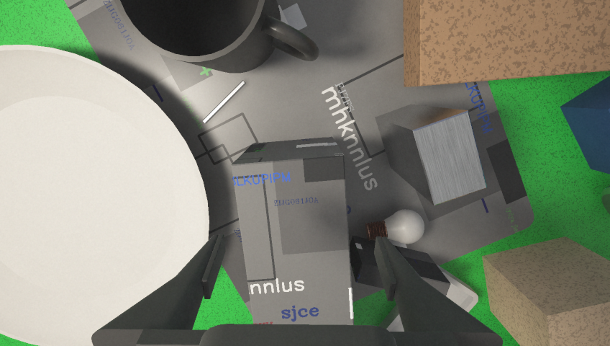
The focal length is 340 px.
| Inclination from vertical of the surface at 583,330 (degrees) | 90 deg |
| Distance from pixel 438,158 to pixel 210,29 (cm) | 21 centimeters |
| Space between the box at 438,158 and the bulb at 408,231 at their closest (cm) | 4 centimeters |
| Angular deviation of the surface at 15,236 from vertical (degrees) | 90 deg |
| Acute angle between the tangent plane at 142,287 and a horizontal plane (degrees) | 33 deg |
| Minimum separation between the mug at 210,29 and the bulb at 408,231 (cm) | 15 centimeters |
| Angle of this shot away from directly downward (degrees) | 13 deg |
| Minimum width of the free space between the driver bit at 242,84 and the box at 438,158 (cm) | 12 centimeters |
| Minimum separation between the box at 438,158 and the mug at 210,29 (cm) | 7 centimeters |
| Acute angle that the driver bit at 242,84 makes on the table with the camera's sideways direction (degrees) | 43 deg |
